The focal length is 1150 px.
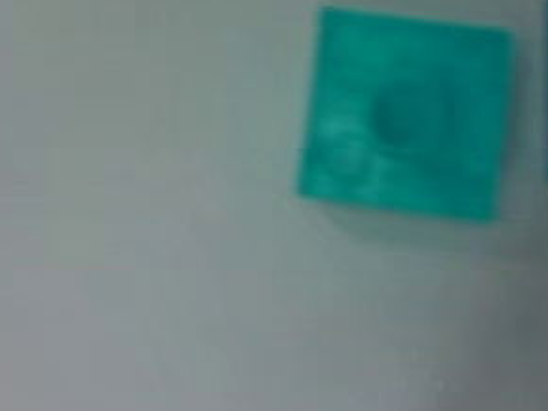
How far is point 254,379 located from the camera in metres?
0.194

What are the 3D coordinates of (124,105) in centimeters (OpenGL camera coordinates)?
(-2.6, 1.7, -19.8)

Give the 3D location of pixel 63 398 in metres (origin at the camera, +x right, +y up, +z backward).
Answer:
(-0.035, -0.032, -0.195)

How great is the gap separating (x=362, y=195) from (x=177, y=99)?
0.037m

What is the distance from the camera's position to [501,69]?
0.605 ft

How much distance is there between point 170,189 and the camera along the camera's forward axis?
0.645 feet

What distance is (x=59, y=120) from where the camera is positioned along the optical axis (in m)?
0.199

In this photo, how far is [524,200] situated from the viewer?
193 millimetres

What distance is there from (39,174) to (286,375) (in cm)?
5.4

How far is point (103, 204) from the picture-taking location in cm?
19.7

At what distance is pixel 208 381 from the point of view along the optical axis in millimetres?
194

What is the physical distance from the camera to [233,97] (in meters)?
0.197

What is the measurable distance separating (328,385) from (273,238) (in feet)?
0.084

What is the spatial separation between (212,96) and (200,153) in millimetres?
10

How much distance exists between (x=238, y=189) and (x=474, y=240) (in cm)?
4.0

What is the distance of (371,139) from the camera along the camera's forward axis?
0.607 ft

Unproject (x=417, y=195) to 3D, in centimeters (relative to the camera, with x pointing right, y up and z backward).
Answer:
(2.3, 0.2, -18.4)

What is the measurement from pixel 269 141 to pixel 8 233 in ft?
0.155
